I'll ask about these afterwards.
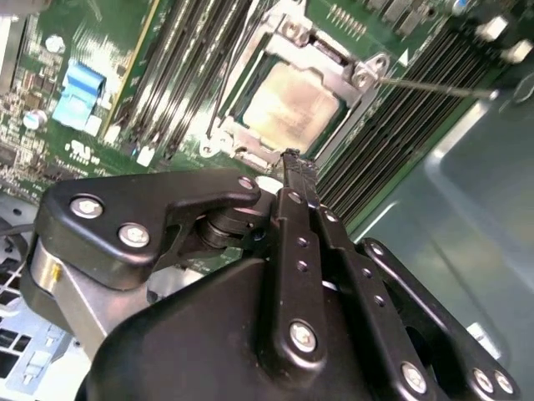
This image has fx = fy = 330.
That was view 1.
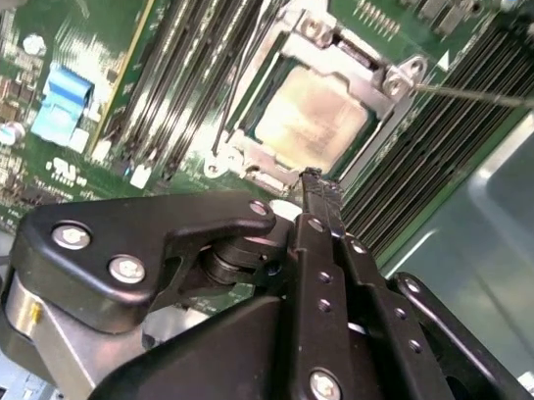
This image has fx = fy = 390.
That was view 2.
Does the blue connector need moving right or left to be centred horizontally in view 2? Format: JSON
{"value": "right"}
